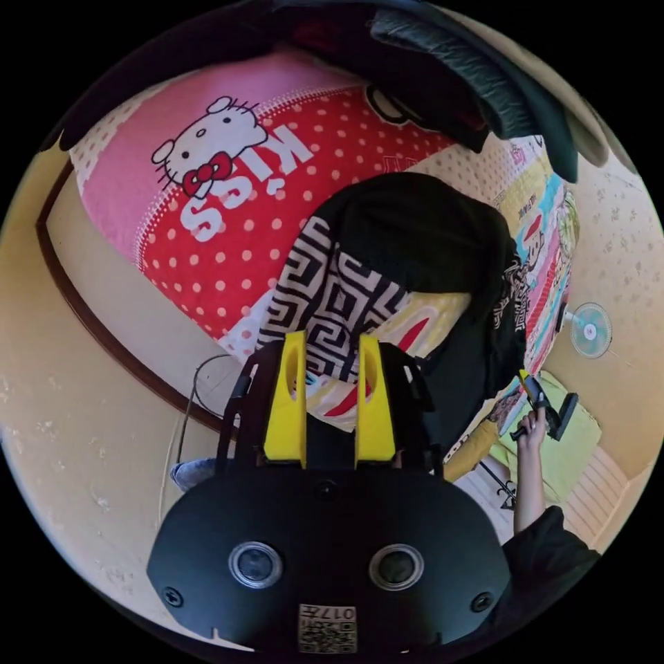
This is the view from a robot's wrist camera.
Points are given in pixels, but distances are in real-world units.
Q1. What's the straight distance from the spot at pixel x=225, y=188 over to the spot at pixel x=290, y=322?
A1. 11.2 centimetres

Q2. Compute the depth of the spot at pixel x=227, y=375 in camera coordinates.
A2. 79.1 centimetres

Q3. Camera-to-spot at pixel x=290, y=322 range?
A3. 15.1 centimetres

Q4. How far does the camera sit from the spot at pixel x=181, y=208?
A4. 9.2 centimetres

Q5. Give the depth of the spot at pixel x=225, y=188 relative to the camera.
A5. 9.6 centimetres

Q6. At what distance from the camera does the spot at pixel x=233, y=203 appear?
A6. 10.3 centimetres

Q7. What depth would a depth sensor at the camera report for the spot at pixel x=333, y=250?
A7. 13.4 centimetres

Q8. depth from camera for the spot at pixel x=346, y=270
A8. 13.8 centimetres

